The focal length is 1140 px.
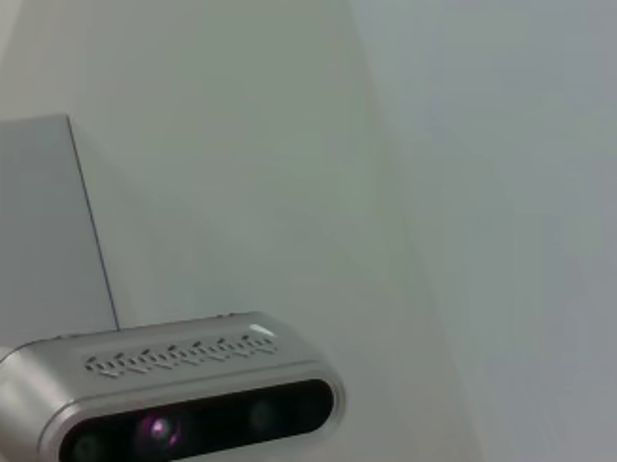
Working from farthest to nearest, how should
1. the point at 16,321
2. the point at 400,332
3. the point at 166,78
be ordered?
the point at 16,321 > the point at 166,78 > the point at 400,332

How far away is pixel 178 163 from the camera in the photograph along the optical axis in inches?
68.05

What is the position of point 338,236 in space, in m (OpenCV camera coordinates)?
(0.035, 0.007, 1.318)

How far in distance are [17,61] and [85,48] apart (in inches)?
18.74

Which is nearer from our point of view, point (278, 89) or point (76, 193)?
point (278, 89)

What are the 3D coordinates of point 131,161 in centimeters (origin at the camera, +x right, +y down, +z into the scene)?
(-29.6, -11.7, 191.1)

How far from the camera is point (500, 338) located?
2.705 feet

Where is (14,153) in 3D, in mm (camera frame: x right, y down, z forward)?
(-556, -147, 2178)

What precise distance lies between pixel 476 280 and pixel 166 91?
3.193ft

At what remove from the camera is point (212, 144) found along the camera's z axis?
159.8cm

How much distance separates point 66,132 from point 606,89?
5.450 feet

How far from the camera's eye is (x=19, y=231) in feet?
7.012

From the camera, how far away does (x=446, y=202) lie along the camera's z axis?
85.8 centimetres

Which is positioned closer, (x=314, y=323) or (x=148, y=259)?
(x=314, y=323)

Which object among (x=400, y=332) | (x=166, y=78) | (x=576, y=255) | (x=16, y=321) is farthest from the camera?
(x=16, y=321)

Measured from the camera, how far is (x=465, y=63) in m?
0.808

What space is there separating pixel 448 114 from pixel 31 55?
1.682 m

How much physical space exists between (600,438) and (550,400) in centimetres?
5.1

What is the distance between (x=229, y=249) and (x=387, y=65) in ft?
2.429

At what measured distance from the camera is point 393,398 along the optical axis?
1280 millimetres

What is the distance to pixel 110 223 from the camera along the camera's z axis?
6.775 ft

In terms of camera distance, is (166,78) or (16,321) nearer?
(166,78)

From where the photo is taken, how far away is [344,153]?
1.266 m
